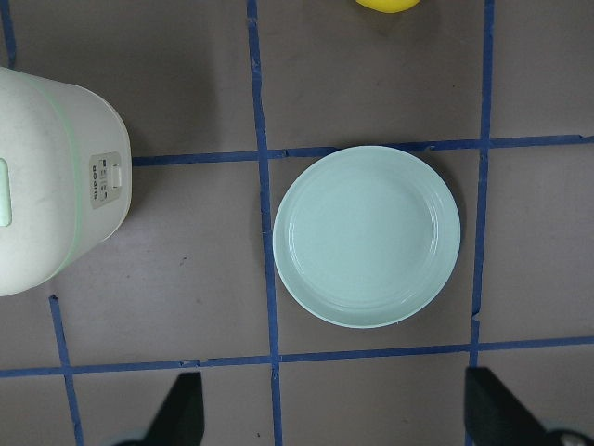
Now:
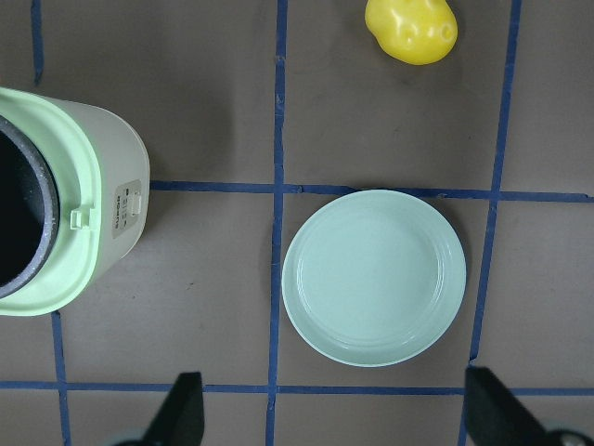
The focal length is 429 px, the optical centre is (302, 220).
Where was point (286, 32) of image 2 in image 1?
out of view
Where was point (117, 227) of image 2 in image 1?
[96, 198]
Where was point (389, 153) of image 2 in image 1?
[372, 109]
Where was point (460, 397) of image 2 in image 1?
[466, 354]
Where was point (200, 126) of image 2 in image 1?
[177, 98]
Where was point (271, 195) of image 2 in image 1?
[256, 162]
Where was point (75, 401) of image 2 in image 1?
[82, 385]
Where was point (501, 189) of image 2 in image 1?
[491, 136]
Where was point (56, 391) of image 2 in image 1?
[61, 376]
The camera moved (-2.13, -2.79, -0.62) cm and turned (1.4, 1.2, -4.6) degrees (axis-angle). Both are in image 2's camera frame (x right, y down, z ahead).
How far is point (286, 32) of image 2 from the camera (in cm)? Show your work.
Match in image 1: out of view, so can't triangulate
Estimated depth ~ 43.7 cm
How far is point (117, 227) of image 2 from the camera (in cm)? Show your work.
Match in image 1: (96, 198)
Lens distortion: small
Corrected for the turn = (96, 198) rotated by (-1.4, -1.2, 4.6) degrees = (87, 191)
Disparity in y = 191 - 227 = -36 px
Pixels from centre = 191 - 220 = -29 px
Depth = (focal length * move down - pixels from centre * move ahead) / disparity = (429 * (-2.79) - (-29) * (-0.62)) / (-36) = (-1196.91 - 17.98) / (-36) = -1214.89 / (-36) = 33.7 cm
